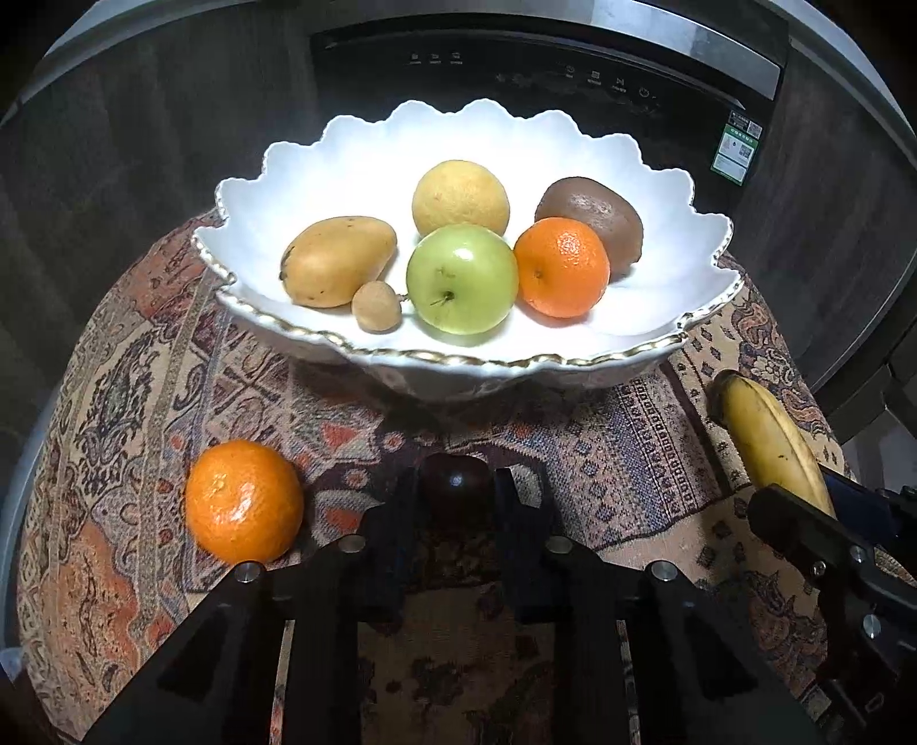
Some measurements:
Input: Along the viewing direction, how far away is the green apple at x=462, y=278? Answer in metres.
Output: approximately 0.131 metres
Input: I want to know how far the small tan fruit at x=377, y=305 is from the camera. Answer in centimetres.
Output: approximately 14.9 centimetres
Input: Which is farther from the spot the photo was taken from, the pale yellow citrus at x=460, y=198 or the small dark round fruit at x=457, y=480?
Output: the pale yellow citrus
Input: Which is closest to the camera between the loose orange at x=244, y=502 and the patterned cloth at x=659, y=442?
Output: the loose orange
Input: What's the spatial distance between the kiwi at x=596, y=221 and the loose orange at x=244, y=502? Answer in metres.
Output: approximately 0.192 metres
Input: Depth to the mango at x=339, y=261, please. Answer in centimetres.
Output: approximately 14.3 centimetres
